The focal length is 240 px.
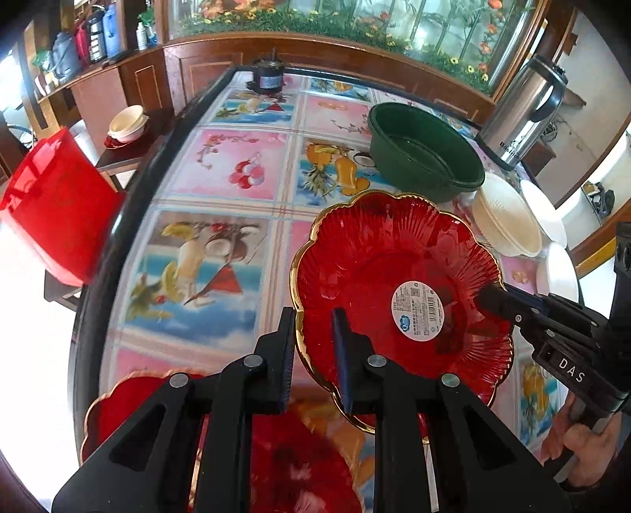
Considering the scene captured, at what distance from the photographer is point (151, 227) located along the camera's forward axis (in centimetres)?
20.9

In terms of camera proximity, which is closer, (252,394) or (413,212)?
(252,394)

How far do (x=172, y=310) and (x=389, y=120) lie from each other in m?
0.357

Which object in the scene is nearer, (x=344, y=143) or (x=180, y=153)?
(x=180, y=153)

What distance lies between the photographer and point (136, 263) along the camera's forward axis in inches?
7.46

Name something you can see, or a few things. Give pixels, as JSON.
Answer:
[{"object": "stool", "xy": [156, 135]}, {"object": "red scalloped glass plate", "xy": [374, 276]}, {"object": "red bag", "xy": [55, 205]}]

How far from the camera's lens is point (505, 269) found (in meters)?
0.261

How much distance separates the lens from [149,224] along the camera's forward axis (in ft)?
0.690

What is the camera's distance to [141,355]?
0.507ft

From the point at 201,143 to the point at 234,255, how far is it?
17.9 cm

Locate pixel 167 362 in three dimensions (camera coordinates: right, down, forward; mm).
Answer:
(-117, 83, 158)

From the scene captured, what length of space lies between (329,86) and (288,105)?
13.4 cm

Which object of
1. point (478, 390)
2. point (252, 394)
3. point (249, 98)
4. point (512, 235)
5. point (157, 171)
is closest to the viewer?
point (252, 394)

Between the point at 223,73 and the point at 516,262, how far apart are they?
0.647 m

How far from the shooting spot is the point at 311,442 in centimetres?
14.8

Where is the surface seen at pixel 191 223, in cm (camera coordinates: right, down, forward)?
(-12.0, -3.4, 21.8)

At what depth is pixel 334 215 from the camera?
15.0cm

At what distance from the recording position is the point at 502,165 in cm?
39.6
